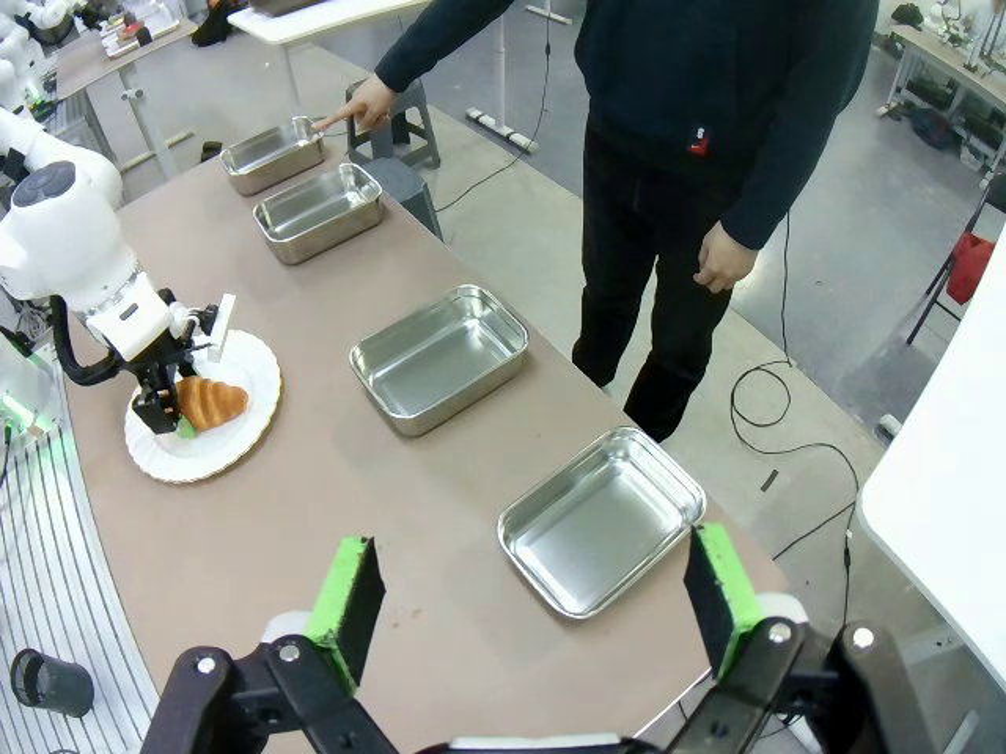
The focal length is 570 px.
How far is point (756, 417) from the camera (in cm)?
166.7
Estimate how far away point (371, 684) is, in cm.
47.1
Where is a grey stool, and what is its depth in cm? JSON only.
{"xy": [400, 132], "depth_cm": 238.5}
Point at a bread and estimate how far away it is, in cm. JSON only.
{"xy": [208, 401], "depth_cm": 61.3}
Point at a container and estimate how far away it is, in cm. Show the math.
Location: (456, 349)
Edge pixels: (372, 400), (509, 314)
Apparent size = √((509 - 372)² + (400 - 314)²) = 162 px
Real size ≈ 18.9 cm
Depth = focal length × real size / apparent size = 570 × 18.9 / 162 = 66.5 cm
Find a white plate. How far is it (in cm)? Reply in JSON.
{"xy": [173, 459], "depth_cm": 59.8}
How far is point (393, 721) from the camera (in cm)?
45.0
